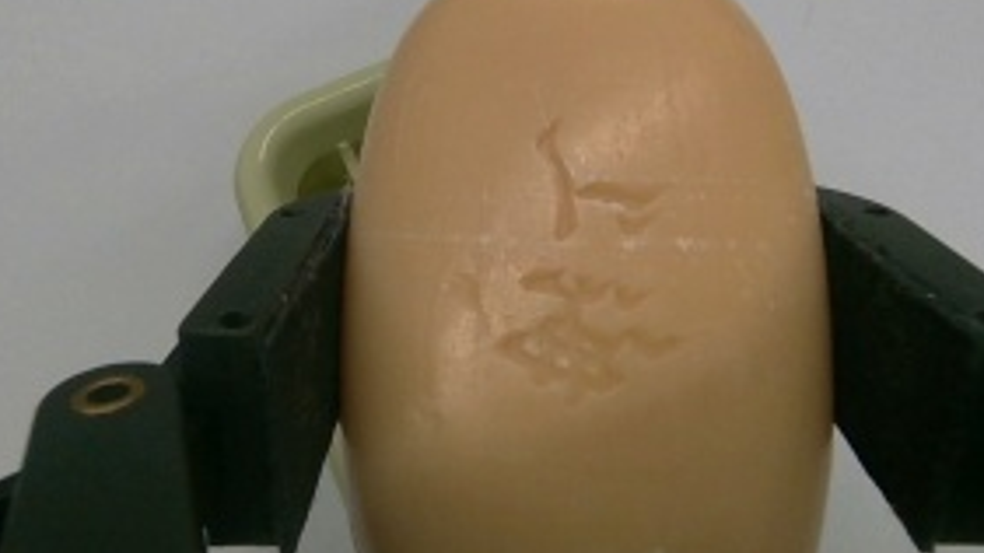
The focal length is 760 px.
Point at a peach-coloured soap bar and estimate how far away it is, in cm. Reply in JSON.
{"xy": [590, 414], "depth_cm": 7.3}
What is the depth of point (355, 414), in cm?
8.2
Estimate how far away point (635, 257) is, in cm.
7.8
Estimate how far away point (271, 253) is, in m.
0.082
